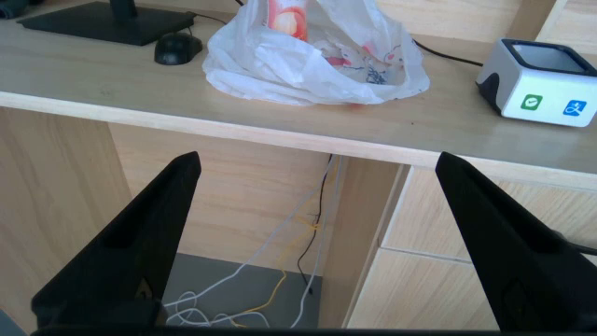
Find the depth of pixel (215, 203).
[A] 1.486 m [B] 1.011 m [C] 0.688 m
B
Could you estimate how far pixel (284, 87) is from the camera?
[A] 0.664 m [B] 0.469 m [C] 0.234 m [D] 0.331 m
D
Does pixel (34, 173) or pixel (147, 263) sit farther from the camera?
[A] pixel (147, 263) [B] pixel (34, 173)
B
